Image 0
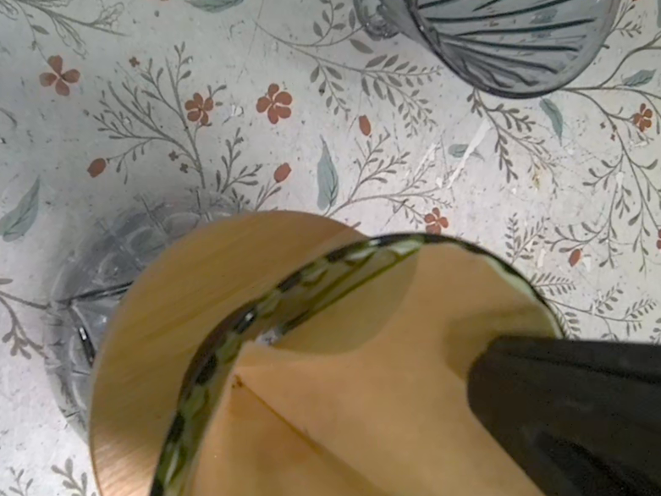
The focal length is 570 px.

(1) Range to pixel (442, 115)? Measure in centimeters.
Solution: 30.7
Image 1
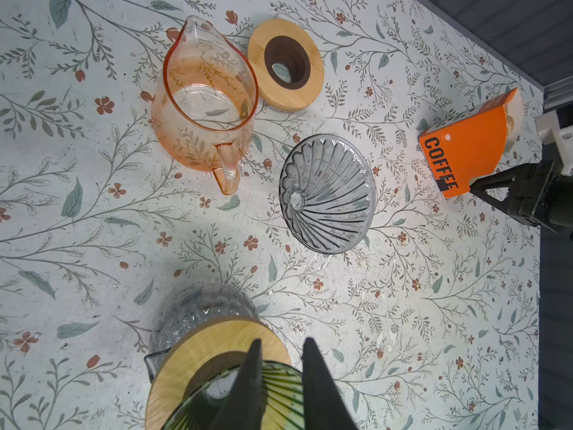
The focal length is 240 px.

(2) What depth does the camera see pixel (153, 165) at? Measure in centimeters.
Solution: 25.0
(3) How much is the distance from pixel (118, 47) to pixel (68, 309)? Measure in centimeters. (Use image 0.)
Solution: 10.3
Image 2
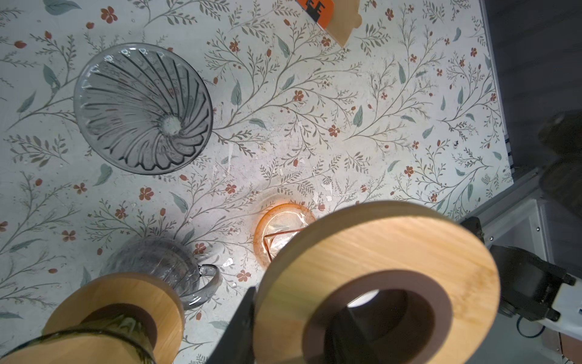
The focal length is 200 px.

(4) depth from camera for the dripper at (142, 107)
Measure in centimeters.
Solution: 22.9
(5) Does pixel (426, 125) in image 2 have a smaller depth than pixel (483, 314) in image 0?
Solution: No.
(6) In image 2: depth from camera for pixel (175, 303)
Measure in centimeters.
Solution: 18.3
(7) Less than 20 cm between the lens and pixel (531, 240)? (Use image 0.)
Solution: No.
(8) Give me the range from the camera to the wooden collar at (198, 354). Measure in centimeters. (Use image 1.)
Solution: 16.0
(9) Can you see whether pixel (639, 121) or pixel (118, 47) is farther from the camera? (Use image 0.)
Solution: pixel (639, 121)
